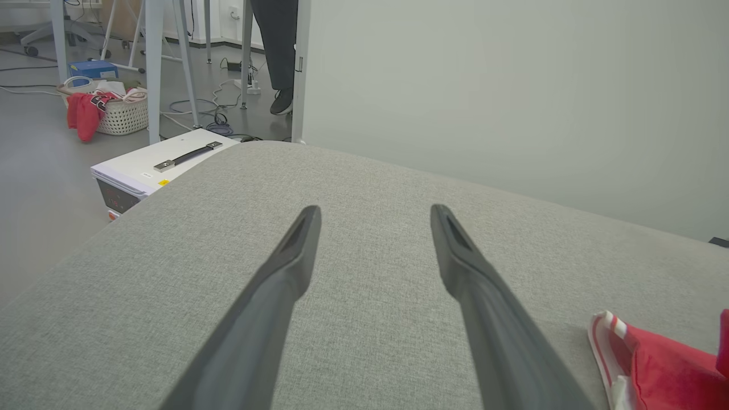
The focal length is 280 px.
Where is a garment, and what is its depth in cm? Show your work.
Pixel: (87, 104)
Edges: (66, 98), (100, 118)
Apparent size = √((100 - 66)² + (118 - 98)²) = 39 px
Actual size ≈ 14.9 cm
Distance = focal length · actual size / apparent size = 280 · 14.9 / 39 = 107.0 cm
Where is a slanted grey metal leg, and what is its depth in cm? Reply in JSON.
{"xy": [180, 20], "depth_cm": 106.7}
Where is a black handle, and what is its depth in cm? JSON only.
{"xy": [525, 376], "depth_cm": 5.2}
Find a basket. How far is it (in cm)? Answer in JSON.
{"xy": [125, 120], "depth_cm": 107.8}
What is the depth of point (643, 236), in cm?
43.5
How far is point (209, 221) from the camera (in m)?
0.301
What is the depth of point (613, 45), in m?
0.514
